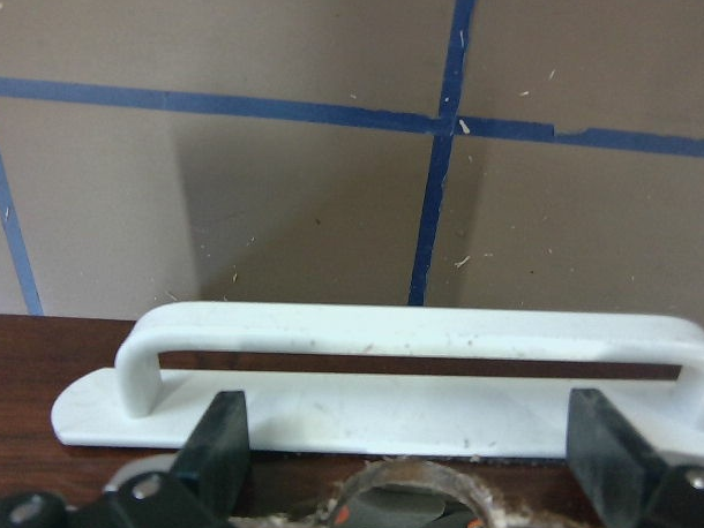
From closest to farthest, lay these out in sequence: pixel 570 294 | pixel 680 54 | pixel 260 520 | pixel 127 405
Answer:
pixel 260 520 < pixel 127 405 < pixel 680 54 < pixel 570 294

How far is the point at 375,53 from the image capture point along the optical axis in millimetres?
255

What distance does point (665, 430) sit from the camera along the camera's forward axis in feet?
0.52

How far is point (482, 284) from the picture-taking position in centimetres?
31.5

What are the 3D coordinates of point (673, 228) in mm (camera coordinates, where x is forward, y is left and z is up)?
(290, -176, 19)

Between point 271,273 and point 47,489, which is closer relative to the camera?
point 47,489

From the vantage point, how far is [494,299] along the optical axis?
32.1cm

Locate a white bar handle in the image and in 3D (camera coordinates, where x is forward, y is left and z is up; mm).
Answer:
[416,336], at (143, -17, -19)

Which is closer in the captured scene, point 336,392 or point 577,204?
point 336,392

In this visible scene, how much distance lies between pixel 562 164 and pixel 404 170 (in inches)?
3.21

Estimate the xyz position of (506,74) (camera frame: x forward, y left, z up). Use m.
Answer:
(0.255, -0.074, 0.091)

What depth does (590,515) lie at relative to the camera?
0.15m

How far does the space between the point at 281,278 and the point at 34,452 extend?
0.17m

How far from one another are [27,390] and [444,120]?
21.1 centimetres

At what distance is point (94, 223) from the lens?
311 millimetres

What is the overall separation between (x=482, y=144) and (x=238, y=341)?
0.18 metres

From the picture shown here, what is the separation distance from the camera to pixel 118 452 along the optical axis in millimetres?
166

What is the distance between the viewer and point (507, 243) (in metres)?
0.30
